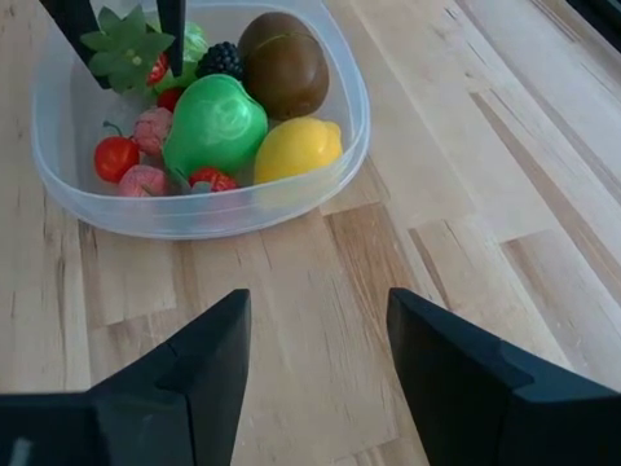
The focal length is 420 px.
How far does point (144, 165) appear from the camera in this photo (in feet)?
0.766

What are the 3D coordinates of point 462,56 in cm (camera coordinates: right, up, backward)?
(11.3, 13.2, -32.1)

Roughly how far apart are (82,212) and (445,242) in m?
0.190

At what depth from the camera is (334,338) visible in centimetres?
20.5

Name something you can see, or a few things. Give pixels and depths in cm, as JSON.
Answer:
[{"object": "tupperware", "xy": [198, 221], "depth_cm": 19.9}]

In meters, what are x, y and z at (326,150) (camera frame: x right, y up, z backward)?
(0.008, 0.040, -0.208)

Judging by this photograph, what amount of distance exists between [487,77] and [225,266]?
234 mm

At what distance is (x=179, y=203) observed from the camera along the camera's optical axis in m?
0.190

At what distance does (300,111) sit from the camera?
0.234 meters

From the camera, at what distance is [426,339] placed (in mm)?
84

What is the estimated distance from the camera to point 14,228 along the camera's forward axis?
217 mm

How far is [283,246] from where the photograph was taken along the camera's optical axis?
227 millimetres

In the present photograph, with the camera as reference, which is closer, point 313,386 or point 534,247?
point 313,386

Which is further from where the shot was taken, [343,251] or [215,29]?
[215,29]

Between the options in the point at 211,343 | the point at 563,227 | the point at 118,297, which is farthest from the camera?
the point at 563,227

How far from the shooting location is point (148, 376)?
0.201 feet

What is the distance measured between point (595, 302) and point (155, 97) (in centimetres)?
28.0

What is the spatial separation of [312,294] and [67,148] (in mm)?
170
